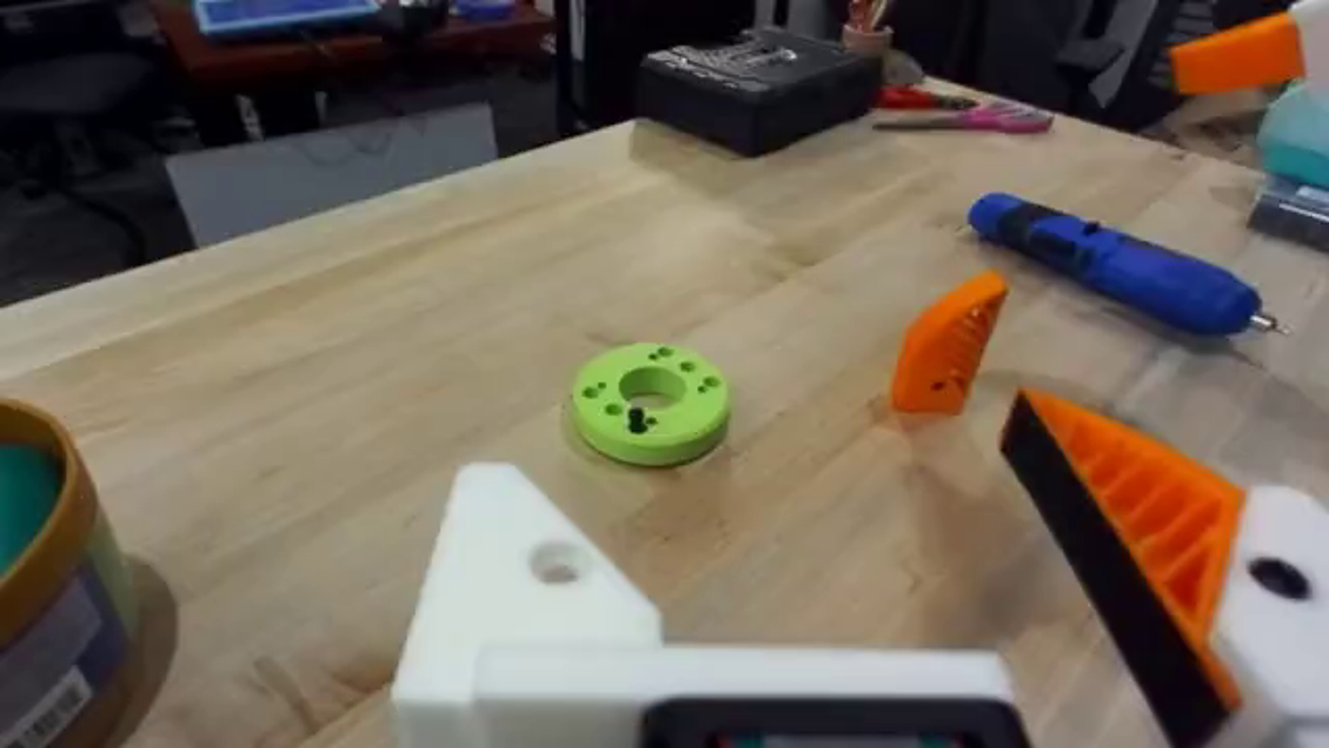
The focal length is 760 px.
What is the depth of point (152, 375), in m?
0.449
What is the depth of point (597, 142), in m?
0.756
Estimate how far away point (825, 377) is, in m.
0.473
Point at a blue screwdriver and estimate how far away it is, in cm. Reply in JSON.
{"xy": [1114, 262], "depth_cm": 54.3}
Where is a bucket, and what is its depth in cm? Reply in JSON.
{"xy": [42, 562], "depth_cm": 23.2}
